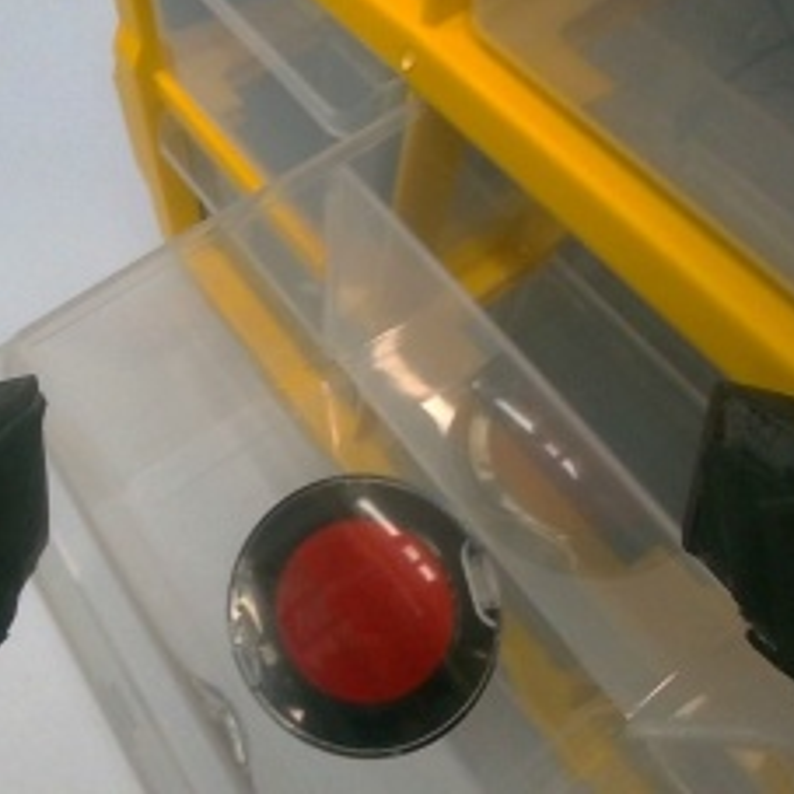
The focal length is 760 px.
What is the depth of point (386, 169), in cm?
15.0
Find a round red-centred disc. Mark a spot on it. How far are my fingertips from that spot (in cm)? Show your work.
Where the fingertips would meet: at (349, 418), depth: about 11.2 cm
Round red-centred disc: at (365, 596), depth: about 17.1 cm
Forward = object depth - fingertip depth = 17.1 - 11.2 = 5.9 cm
Right of the fingertips: about 0.8 cm
Down from the fingertips: about 4.4 cm
Straight-line distance = sqrt(forward^2 + right^2 + down^2) = sqrt(5.9^2 + 0.8^2 + 4.4^2) = 7.4 cm
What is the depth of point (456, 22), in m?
0.129
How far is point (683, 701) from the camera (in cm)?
13.8
